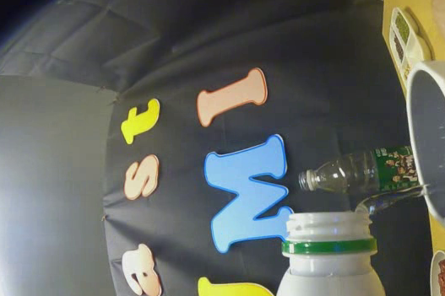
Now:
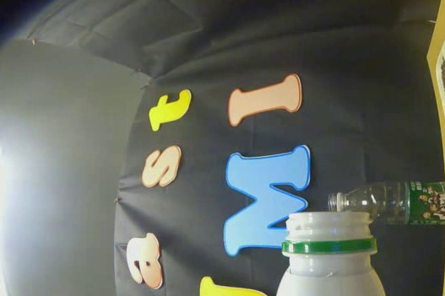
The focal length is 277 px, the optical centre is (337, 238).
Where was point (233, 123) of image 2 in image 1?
[204, 124]
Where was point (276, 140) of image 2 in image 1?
[248, 134]
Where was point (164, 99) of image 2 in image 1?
[133, 112]
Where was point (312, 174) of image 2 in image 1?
[289, 161]
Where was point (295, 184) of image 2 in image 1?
[273, 173]
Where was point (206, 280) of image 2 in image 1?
[203, 280]
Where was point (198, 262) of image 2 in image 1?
[193, 265]
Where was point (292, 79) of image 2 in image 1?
[255, 73]
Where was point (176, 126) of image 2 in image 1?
[149, 135]
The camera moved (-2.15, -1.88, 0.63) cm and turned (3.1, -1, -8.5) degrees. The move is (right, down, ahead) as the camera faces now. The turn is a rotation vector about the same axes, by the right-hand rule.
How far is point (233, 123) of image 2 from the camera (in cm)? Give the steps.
In image 1: (204, 124)
Lens distortion: too large to triangulate
Estimated depth ≈ 83.6 cm
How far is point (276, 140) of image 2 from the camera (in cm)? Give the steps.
In image 1: (248, 134)
Lens distortion: too large to triangulate
Estimated depth ≈ 80.6 cm
